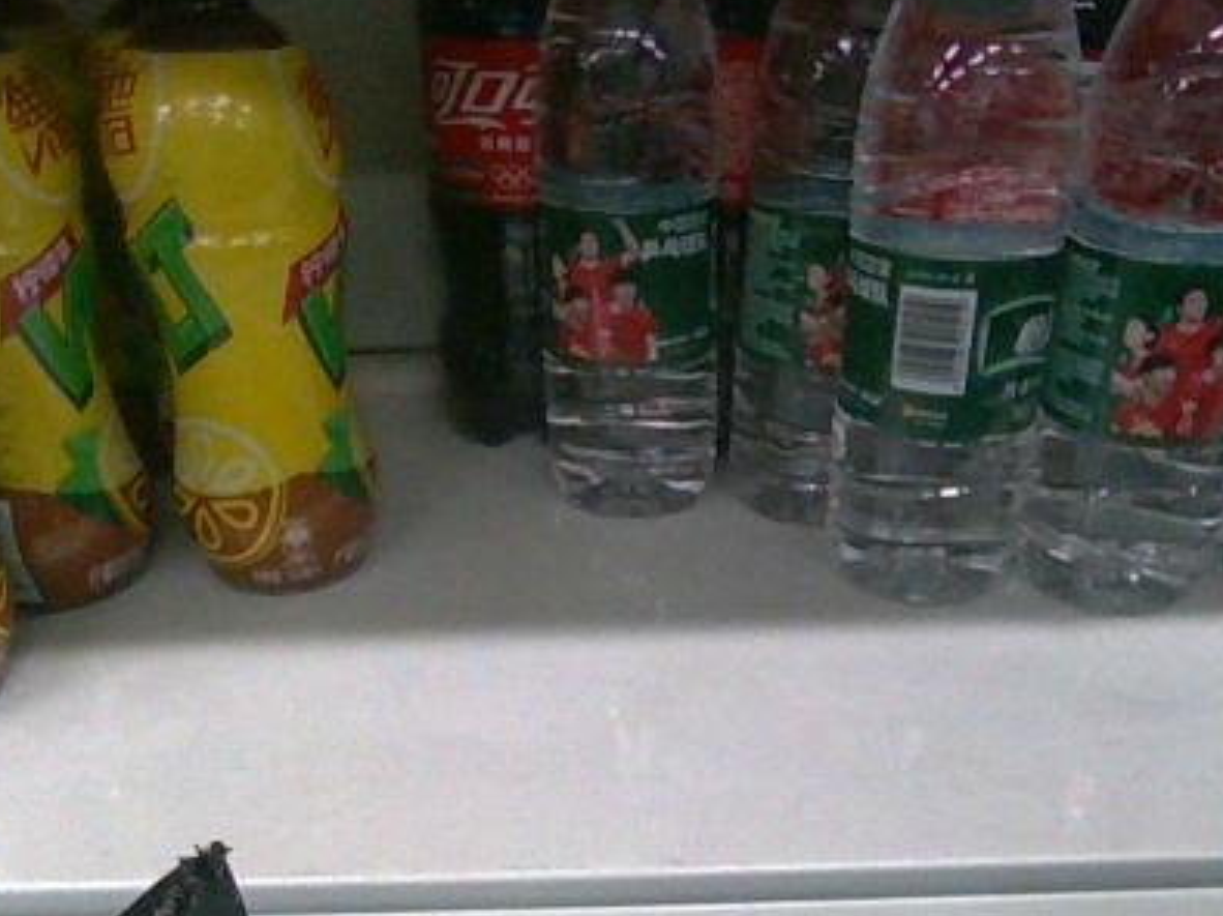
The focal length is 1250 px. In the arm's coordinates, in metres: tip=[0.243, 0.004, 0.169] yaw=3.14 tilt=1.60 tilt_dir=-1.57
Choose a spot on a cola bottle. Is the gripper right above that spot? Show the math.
Cola bottle: pixel (485, 163)
Going straight down, the gripper lands: below the image
Offset right in the image ≈ -0.061 m
Offset up in the image ≈ 0.406 m
Image right, in the arm's axes = (cos(yaw), sin(yaw)) = (cos(3.14), sin(3.14)) = (-1.000, 0.002)
Image up, in the arm's axes = (-sin(yaw), cos(yaw)) = (-0.002, -1.000)
Move = offset right × image right + offset up × image up = -0.061 × (-1.000, 0.002) + 0.406 × (-0.002, -1.000) = (0.060, -0.406) m
Goal = tip + move = (0.243, 0.004) + (0.060, -0.406) = (0.303, -0.402) m
Length of the move = √(0.060² + (-0.406)²) = 0.410 m
Lined up (within 0.02 m)? 0.410 ≥ 0.02, so no
